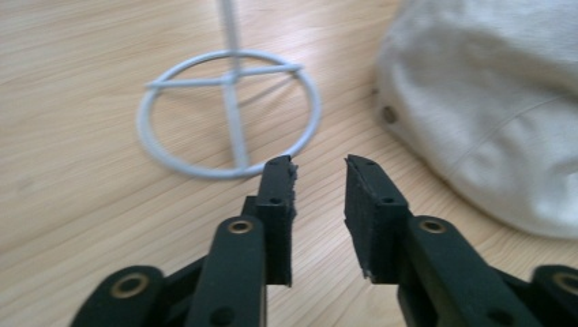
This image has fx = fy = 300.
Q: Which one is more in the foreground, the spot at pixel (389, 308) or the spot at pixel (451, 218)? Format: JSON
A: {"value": "spot at pixel (389, 308)"}
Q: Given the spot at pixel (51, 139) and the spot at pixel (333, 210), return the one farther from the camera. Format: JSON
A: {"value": "spot at pixel (51, 139)"}
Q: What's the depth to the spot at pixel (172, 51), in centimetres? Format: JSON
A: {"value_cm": 27.4}
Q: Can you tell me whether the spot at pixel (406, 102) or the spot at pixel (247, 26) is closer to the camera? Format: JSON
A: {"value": "spot at pixel (406, 102)"}
